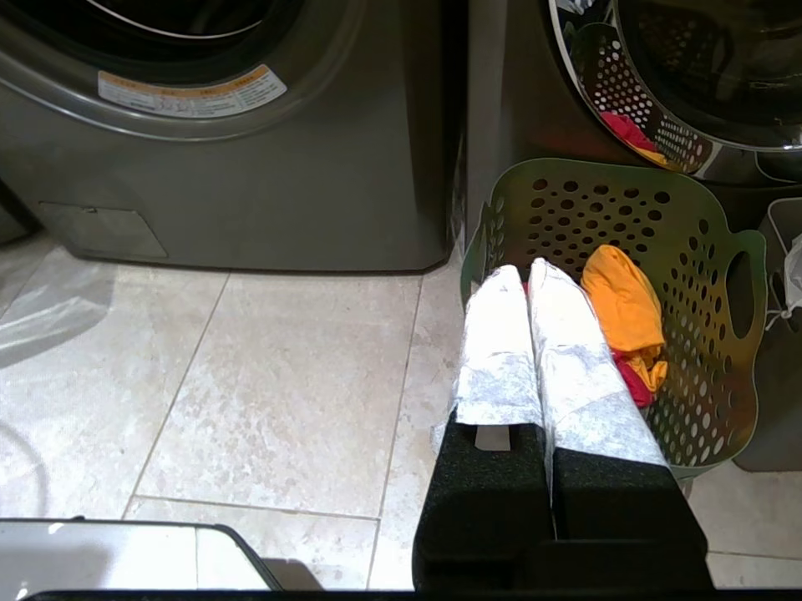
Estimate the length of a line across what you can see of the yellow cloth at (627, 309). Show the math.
True size ≈ 20.3 cm
Opposite edges: (600, 247), (660, 384)
Size in pixels = √((660 − 600)² + (384 − 247)²) = 150 px
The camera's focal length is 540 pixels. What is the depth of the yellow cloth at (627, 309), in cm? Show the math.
Depth = focal length × true size ÷ size in pixels = 540 × 20.3 ÷ 150 = 73.1 cm
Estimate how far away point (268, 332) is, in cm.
86.9
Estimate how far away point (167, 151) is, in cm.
70.8
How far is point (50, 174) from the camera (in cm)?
75.3
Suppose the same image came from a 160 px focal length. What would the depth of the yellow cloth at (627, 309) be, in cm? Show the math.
Depth = focal length × true size ÷ size in pixels = 160 × 20.3 ÷ 150 = 21.7 cm
